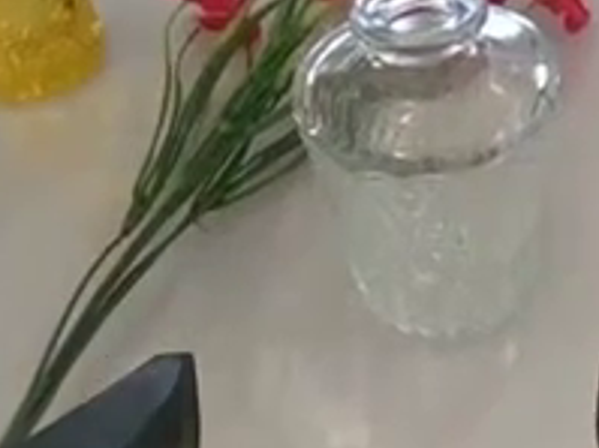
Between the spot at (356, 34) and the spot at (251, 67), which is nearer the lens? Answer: the spot at (356, 34)
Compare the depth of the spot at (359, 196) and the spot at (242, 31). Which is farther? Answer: the spot at (242, 31)
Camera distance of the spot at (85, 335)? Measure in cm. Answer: 31cm
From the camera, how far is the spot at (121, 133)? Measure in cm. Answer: 39cm
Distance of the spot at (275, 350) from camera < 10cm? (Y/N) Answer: N
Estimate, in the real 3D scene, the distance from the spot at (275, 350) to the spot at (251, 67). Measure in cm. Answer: 12cm
